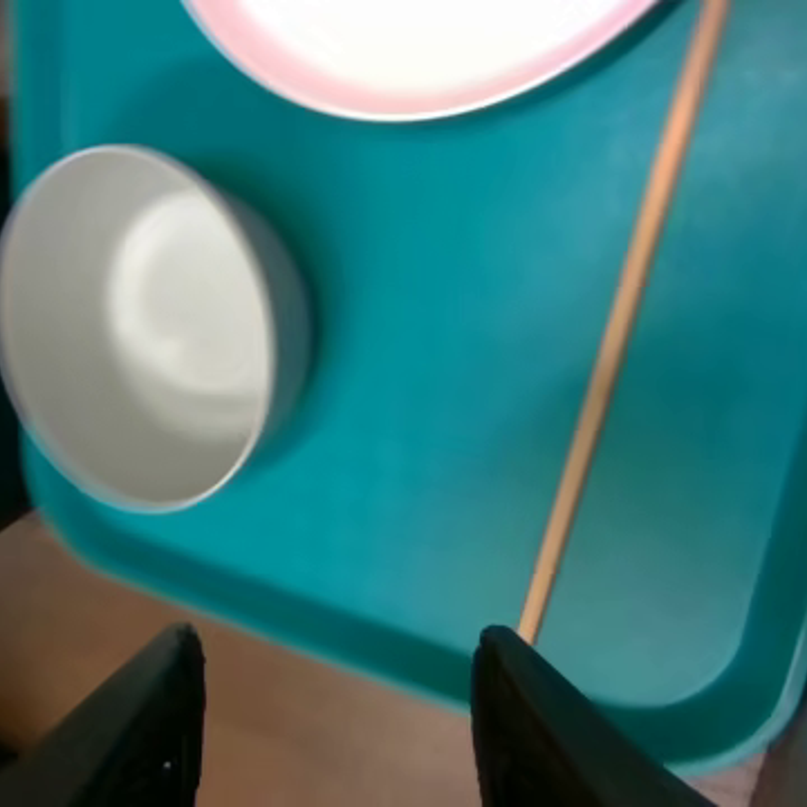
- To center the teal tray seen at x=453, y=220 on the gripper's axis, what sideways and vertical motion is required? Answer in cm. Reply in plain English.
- The horizontal and vertical correction to target the teal tray is 3.6 centimeters to the right and 2.8 centimeters up.
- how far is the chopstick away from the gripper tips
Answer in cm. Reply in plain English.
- Right now, the chopstick is 16.8 centimeters from the gripper tips.
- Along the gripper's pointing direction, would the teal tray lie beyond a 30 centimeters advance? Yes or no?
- No
